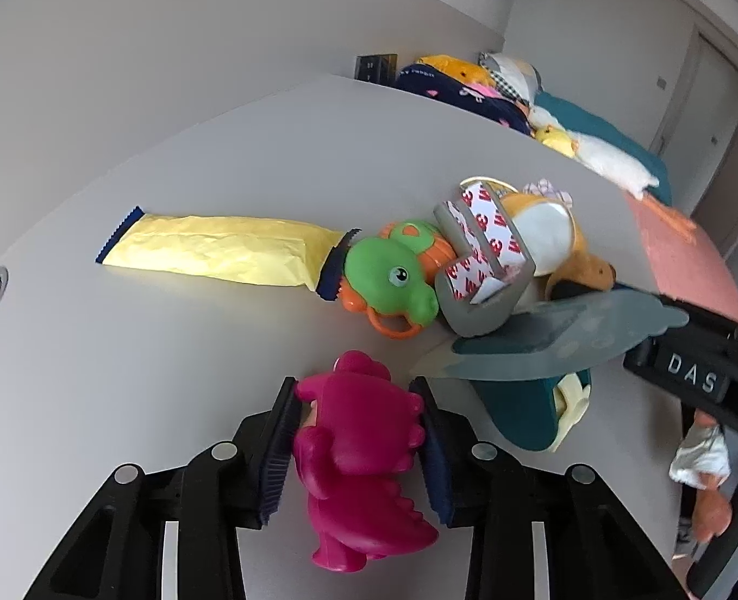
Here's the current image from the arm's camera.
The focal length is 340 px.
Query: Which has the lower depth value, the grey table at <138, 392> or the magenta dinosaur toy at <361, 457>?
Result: the magenta dinosaur toy
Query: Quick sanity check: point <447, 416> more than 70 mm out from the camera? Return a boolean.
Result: true
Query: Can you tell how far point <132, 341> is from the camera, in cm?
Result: 12.6 cm
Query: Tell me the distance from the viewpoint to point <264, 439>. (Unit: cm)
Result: 8.1 cm
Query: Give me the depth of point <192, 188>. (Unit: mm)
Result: 209 mm
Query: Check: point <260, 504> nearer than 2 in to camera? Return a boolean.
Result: false
